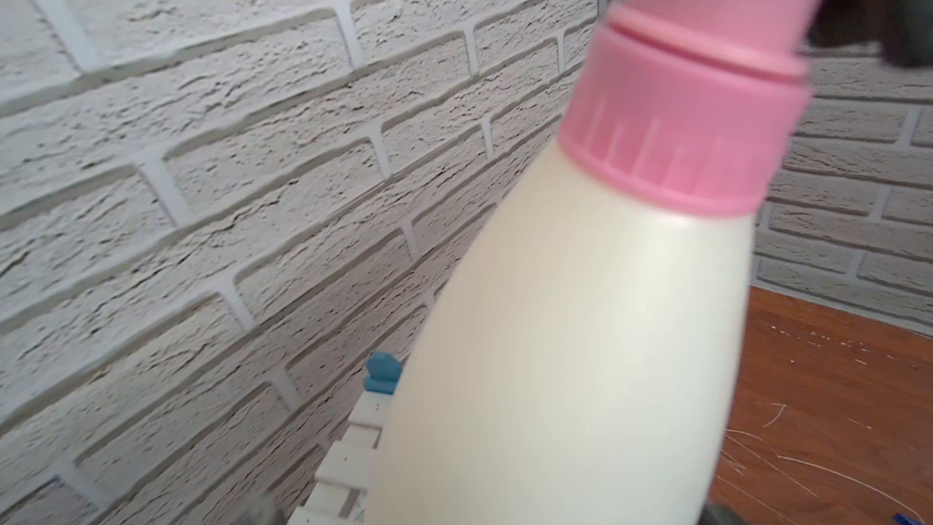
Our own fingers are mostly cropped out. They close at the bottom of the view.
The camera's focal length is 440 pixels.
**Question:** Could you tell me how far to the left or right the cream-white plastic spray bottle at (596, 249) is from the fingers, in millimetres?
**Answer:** My estimate is 15 millimetres right.

